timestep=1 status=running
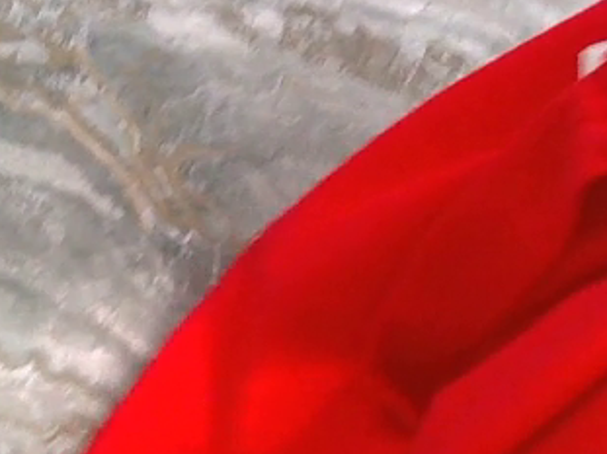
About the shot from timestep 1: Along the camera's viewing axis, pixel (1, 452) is 19 cm out.
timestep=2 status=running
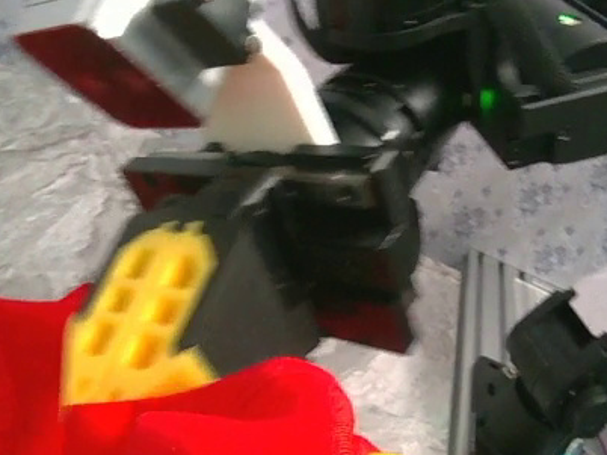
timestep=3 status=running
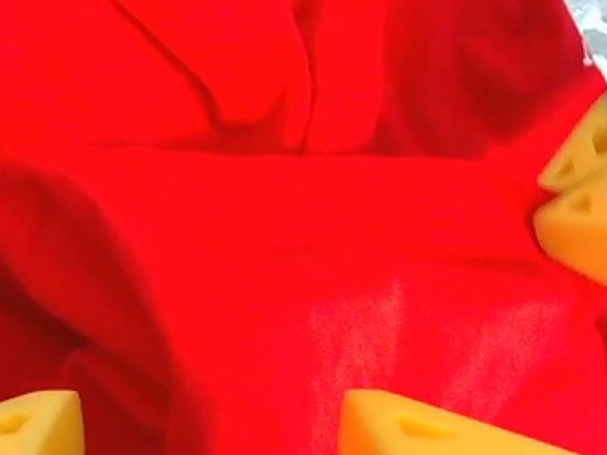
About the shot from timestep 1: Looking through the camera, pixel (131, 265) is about 23 cm away.
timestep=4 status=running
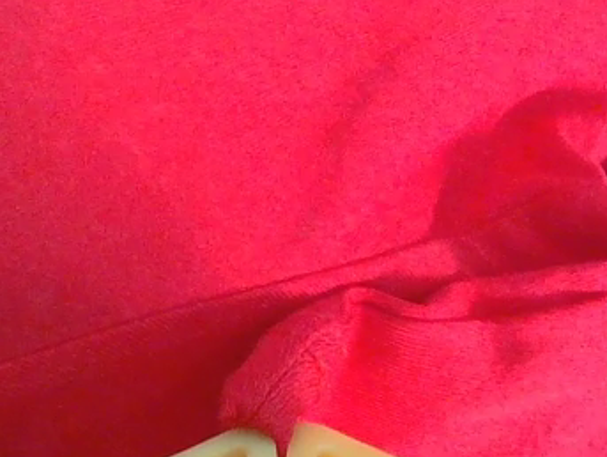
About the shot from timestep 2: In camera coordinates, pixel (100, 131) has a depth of 68 cm.
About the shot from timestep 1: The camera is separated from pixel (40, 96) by 23 cm.
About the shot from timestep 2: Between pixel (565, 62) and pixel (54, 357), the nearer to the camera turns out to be pixel (565, 62).
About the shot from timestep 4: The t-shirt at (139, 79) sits 11 cm from the camera.
